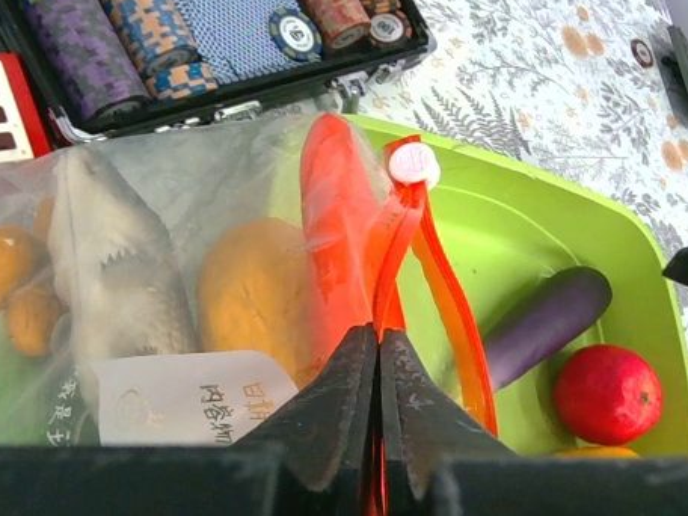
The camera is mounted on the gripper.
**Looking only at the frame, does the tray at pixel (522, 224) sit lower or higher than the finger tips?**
Higher.

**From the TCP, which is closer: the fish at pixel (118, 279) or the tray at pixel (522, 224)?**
The fish.

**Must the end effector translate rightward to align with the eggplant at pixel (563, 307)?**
Yes.

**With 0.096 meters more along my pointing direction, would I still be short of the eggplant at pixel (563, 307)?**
Yes.

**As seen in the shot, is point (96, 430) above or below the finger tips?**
Below.

